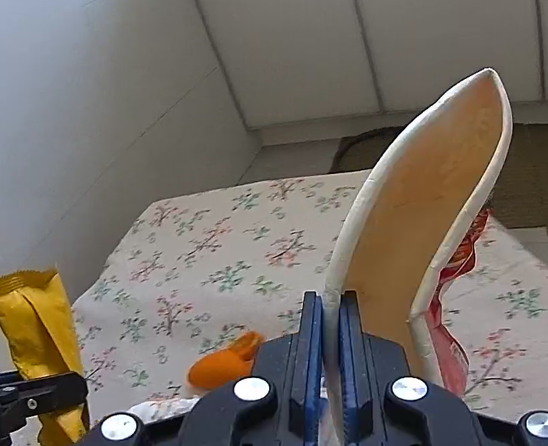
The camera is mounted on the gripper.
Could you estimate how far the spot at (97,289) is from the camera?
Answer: around 552 mm
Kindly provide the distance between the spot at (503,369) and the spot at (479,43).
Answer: around 775 mm
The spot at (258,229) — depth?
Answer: around 511 mm
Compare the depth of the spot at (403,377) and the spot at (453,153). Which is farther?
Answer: the spot at (453,153)
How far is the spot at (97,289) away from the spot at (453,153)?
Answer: around 537 mm
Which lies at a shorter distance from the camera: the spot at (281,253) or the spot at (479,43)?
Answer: the spot at (281,253)
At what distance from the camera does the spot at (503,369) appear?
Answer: around 281 mm
